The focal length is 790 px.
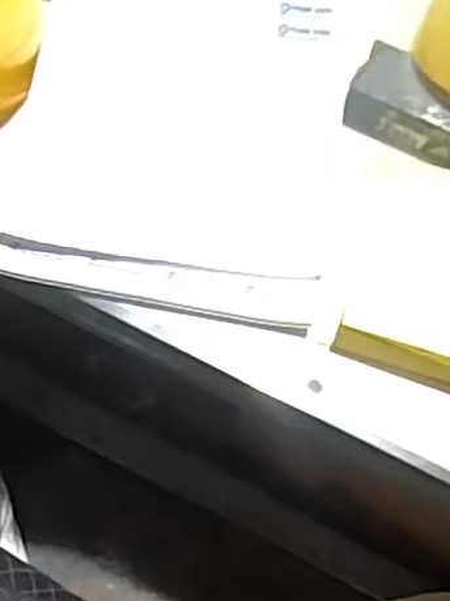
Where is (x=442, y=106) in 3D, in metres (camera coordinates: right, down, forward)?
(0.140, -0.123, 0.538)

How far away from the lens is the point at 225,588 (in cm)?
85.8

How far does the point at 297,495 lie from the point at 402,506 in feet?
0.403

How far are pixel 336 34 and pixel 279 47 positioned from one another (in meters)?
0.039

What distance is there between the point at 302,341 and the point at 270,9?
24.3 centimetres

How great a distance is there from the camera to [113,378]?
105.2 cm

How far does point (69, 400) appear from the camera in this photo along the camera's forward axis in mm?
962

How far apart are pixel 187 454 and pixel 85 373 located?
0.645 ft

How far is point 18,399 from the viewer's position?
0.929m

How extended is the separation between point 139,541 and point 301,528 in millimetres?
195

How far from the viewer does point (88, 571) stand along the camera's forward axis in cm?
84.0

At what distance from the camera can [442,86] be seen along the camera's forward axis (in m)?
0.541

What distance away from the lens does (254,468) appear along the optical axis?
0.944m

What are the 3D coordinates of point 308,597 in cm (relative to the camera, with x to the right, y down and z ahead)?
(9.3, 33.4, 86.4)

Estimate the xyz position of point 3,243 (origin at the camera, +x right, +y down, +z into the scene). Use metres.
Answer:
(-0.135, -0.034, 0.478)

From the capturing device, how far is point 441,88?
0.541 metres

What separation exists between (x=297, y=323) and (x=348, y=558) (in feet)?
1.666

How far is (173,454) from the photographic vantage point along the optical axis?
961 millimetres
